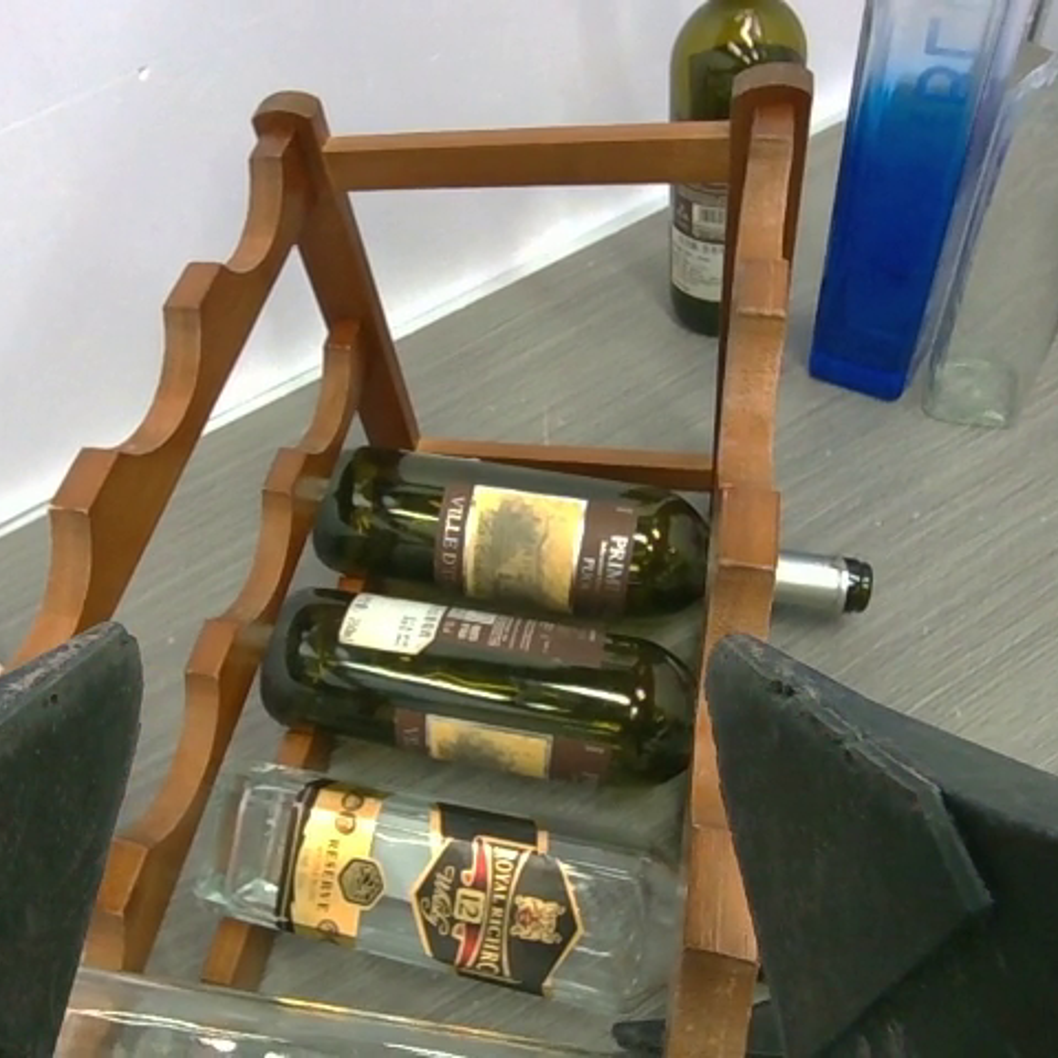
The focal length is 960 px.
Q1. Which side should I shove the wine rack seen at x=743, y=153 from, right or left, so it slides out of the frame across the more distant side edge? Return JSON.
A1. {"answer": "right"}

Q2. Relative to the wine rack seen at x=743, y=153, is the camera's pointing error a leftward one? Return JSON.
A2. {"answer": "yes"}

